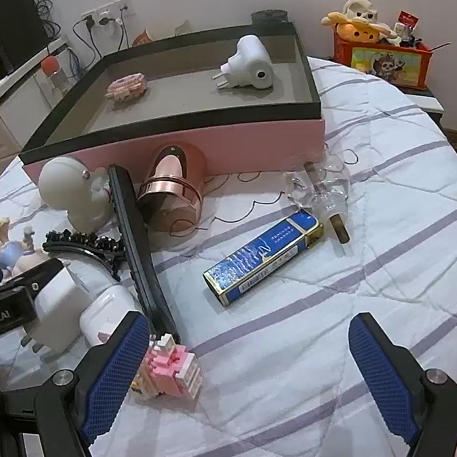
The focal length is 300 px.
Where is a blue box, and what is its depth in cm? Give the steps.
Pixel: (263, 259)
Edge pixels: (212, 291), (317, 219)
Apparent size = sqrt((317 - 212)^2 + (291 - 219)^2) = 127 px
Physical size: about 8.1 cm
Distance from the camera = focal length * physical size / apparent size = 300 * 8.1 / 127 = 19.1 cm
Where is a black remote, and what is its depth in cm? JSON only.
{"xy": [138, 239], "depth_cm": 17.0}
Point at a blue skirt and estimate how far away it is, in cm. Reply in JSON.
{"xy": [13, 253], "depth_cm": 18.8}
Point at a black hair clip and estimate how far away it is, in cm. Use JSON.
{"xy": [82, 245], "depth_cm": 21.1}
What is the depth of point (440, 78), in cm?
100.1
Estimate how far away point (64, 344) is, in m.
0.17
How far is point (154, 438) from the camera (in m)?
0.13
